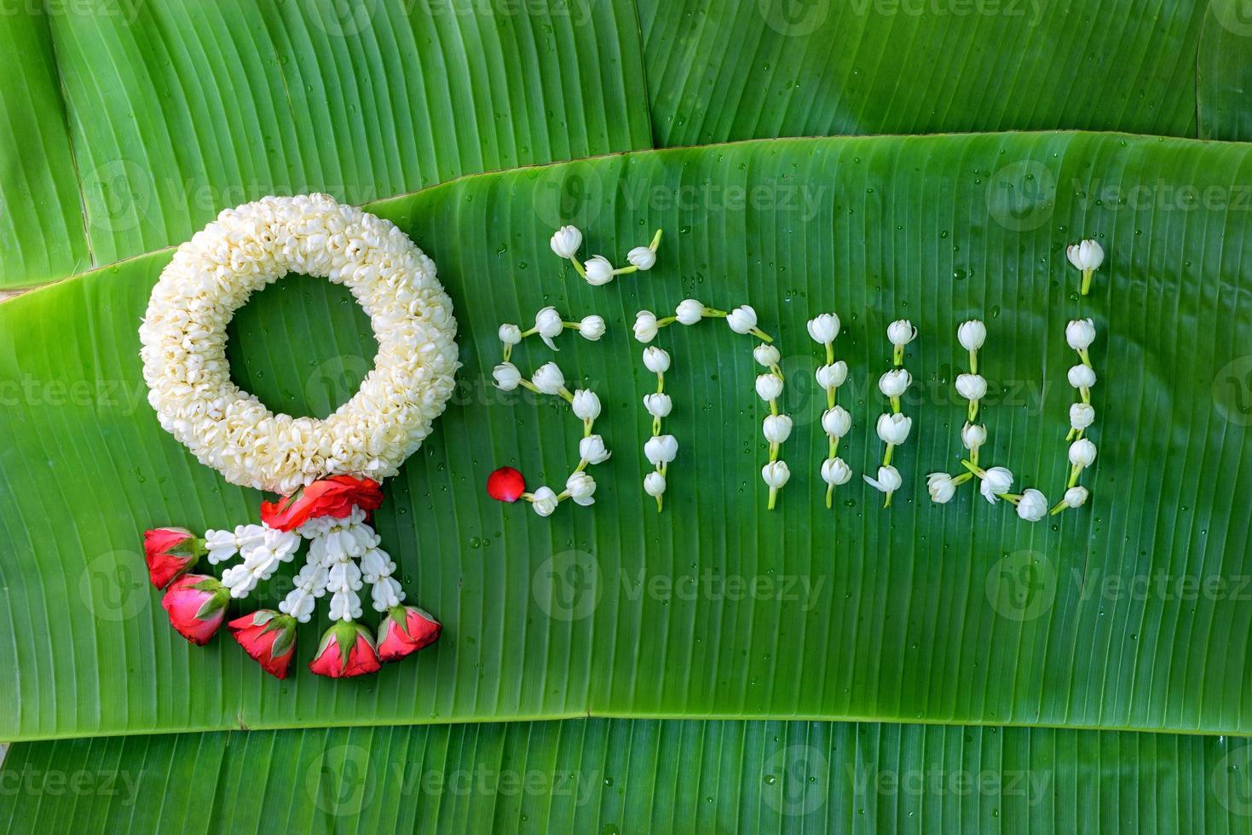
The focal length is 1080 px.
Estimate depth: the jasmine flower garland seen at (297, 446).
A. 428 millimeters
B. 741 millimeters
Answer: A
